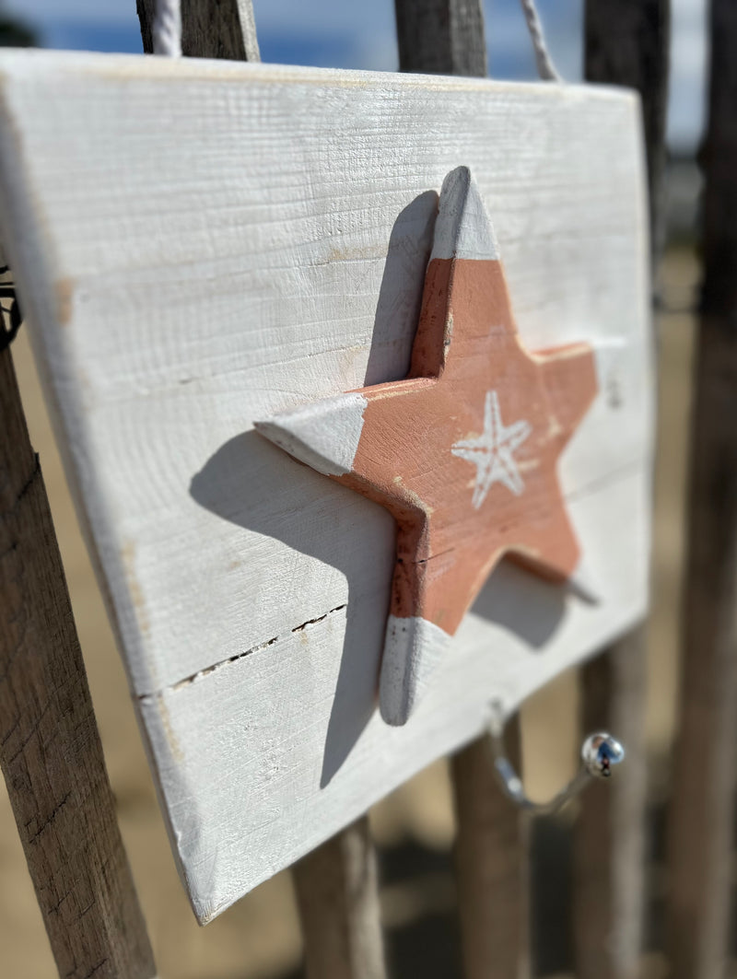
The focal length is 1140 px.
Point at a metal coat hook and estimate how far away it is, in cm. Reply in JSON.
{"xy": [589, 770], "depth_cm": 29.3}
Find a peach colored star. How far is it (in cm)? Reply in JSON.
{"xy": [456, 446], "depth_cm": 26.8}
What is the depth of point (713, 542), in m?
0.426
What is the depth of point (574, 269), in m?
0.309
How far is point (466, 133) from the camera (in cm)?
26.7
